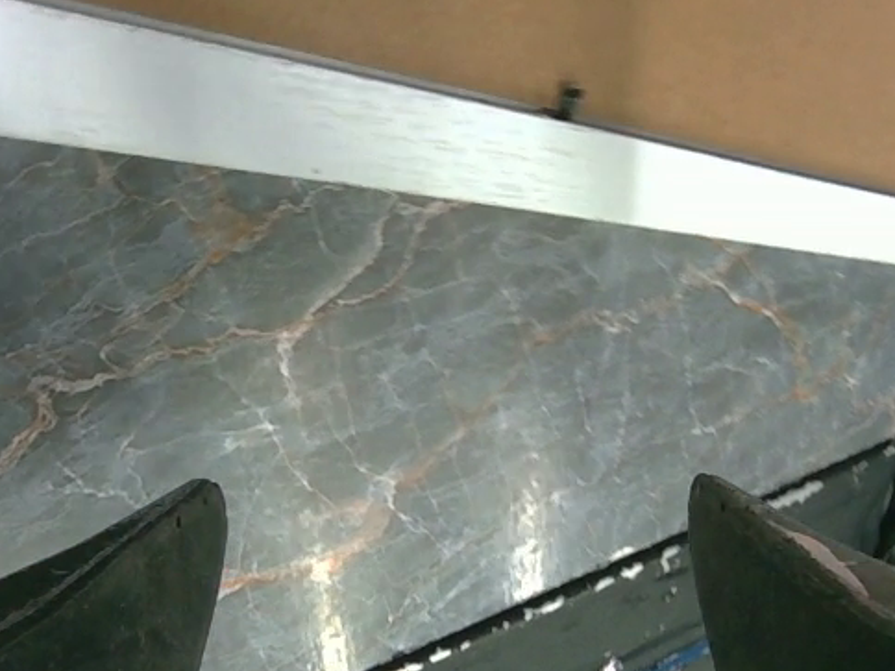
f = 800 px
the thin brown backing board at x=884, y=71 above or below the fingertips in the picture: Above.
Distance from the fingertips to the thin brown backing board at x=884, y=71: 165 millimetres.
